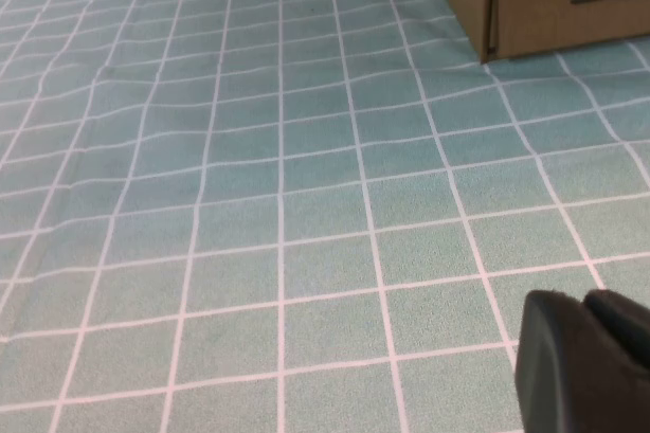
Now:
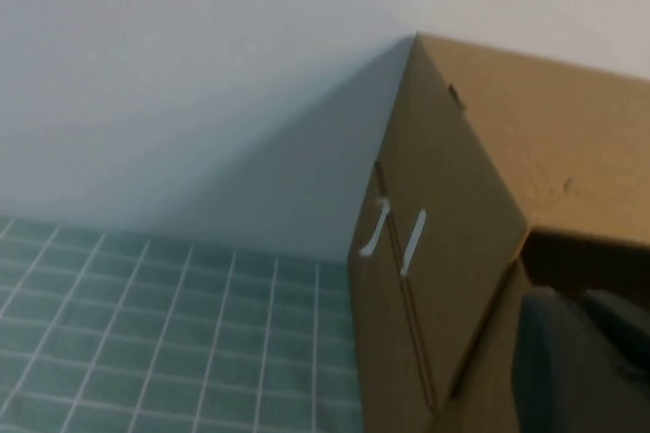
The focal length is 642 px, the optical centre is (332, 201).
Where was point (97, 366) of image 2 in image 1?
[175, 37]
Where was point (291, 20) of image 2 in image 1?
out of view
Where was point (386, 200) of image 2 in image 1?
out of view
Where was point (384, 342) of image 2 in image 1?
out of view
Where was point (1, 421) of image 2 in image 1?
[98, 80]
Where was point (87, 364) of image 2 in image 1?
[165, 38]
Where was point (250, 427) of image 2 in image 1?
[335, 34]
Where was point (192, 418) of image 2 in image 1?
[276, 43]
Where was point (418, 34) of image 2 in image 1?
out of view
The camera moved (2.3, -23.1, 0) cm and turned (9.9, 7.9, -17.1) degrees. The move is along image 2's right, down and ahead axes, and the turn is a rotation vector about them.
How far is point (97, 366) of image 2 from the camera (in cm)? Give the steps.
Match in image 1: (175, 37)
Lens distortion: small
Corrected for the turn = (175, 37) rotated by (-9.9, -7.9, 17.1) degrees = (126, 94)
Shift in y = 94 − 366 = -272 px
Pixels from centre = 94 − 201 = -107 px
Depth = (focal length × move down − pixels from centre × move ahead) / shift = (642 × (-23.1) − (-107) × 0) / (-272) = (-14830.2 − 0) / (-272) = -14830.2 / (-272) = 54.5 cm
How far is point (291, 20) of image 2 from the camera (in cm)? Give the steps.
Match in image 1: out of view, so can't triangulate
Estimated depth ≈ 58.4 cm
